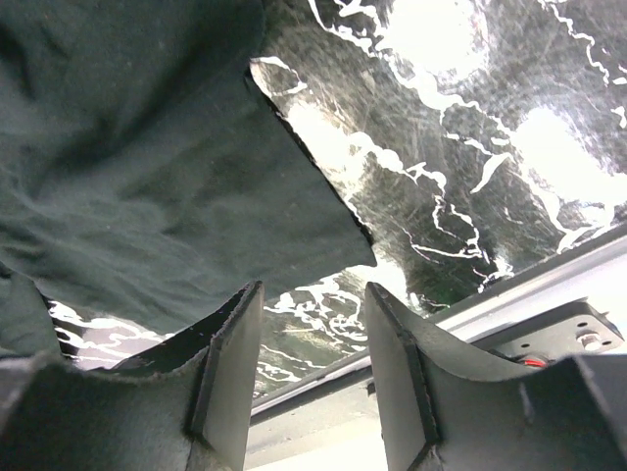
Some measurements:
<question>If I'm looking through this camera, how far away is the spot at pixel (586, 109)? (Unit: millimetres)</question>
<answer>151</answer>
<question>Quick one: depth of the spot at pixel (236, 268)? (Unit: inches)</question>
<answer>9</answer>
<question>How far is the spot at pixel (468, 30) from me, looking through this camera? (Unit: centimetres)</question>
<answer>13</answer>
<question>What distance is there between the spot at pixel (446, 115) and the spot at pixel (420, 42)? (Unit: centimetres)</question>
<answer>3</answer>
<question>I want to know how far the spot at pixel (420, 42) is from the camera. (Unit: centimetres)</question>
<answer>13</answer>
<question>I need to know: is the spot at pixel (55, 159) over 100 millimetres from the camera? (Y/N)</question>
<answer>Y</answer>
